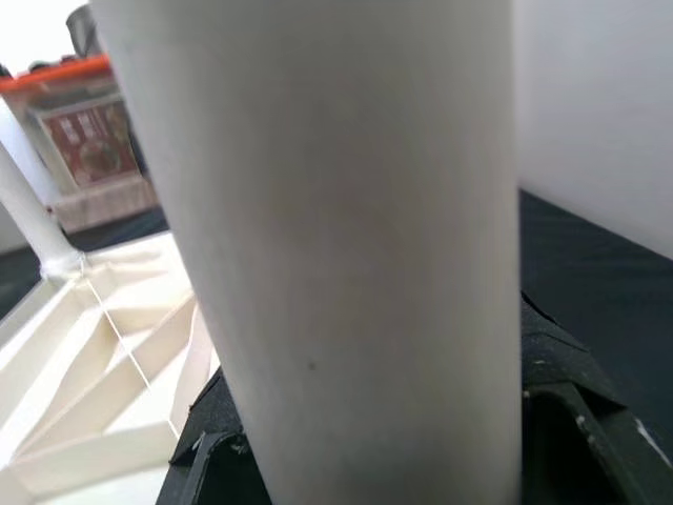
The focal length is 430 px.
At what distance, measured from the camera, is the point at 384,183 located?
48 millimetres

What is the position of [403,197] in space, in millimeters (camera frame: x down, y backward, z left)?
(-6, -49, -8)

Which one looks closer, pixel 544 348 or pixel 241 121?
pixel 241 121

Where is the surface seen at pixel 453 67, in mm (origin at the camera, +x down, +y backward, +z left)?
(-19, -45, -13)

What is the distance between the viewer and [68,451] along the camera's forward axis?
8.71 inches

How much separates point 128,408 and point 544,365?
0.873 feet

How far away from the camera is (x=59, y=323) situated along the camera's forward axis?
0.33 metres

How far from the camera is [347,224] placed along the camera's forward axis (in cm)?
4.9

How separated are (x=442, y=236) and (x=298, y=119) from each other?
22mm

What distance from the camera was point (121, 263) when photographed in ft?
1.27

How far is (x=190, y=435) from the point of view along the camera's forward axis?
6.5cm

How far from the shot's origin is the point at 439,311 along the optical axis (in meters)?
0.05

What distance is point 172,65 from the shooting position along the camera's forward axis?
4.6 centimetres

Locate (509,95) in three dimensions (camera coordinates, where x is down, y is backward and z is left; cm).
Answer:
(-1.9, -5.1, -2.1)

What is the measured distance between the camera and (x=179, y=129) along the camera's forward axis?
0.159 ft

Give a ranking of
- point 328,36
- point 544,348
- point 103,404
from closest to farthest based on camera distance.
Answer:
point 328,36 → point 544,348 → point 103,404

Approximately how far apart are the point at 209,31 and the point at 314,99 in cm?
1.3

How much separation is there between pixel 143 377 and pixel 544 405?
0.27 m

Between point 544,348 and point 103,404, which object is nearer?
point 544,348

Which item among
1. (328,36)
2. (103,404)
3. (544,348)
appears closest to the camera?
(328,36)

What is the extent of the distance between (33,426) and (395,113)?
0.993 feet
